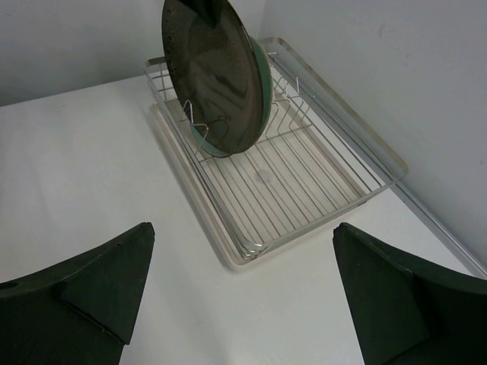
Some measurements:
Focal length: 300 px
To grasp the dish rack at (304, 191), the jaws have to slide right.
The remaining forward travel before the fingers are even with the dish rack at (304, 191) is 28.9 cm.
